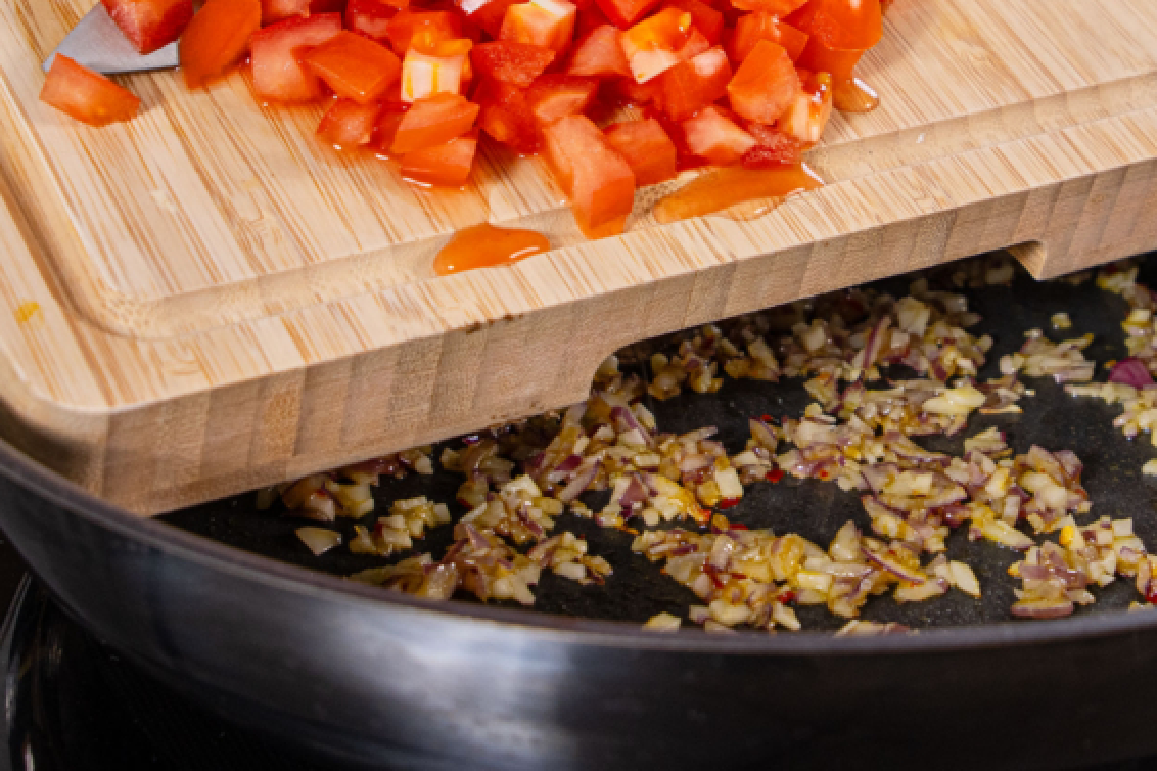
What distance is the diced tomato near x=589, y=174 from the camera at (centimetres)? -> Approx. 36.9 centimeters.
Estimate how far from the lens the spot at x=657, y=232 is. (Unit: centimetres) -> Approx. 37.4 centimeters.
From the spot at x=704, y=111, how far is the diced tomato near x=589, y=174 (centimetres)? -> Approx. 2.5 centimeters.
